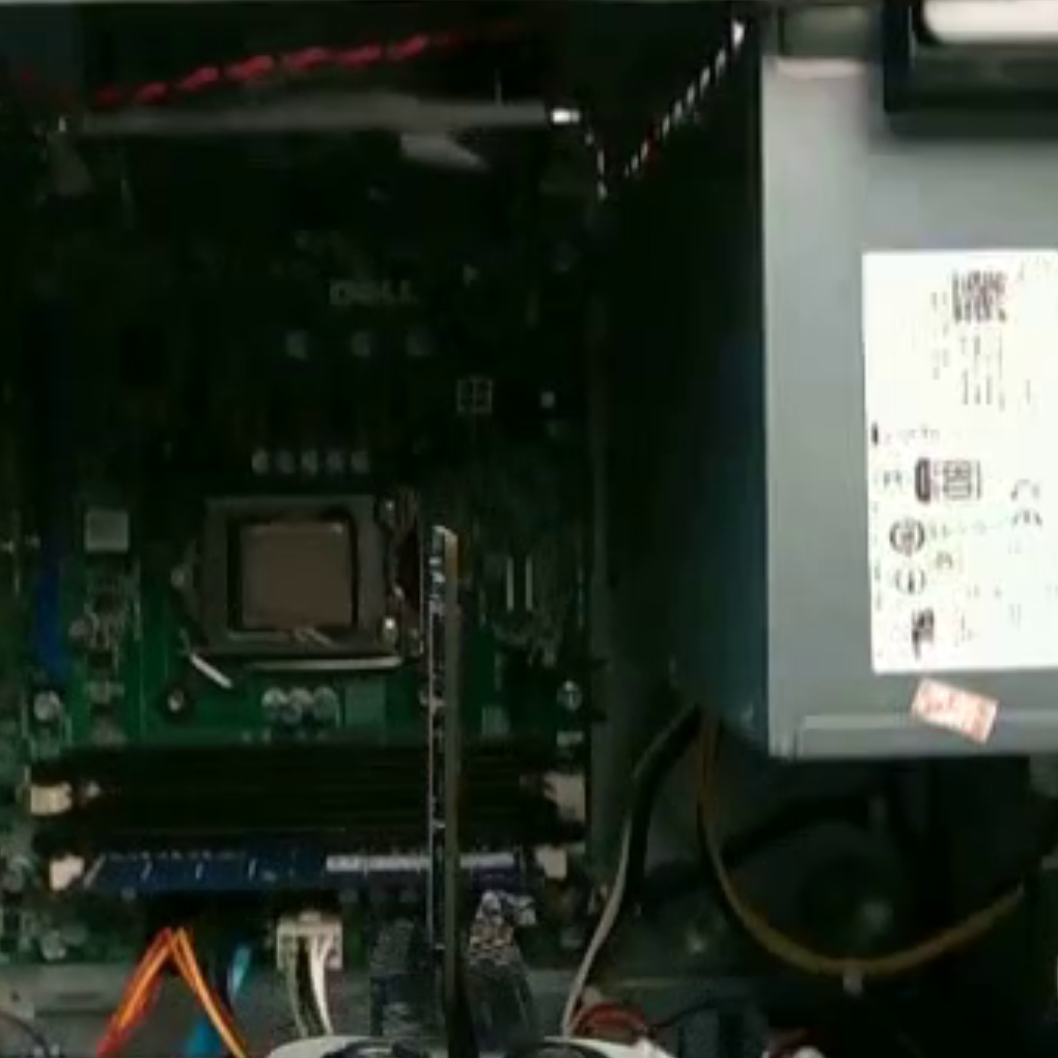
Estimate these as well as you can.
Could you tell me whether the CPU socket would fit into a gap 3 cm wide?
no
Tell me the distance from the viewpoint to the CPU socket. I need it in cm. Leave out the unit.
36.6
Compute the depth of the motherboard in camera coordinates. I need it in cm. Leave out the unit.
37.1
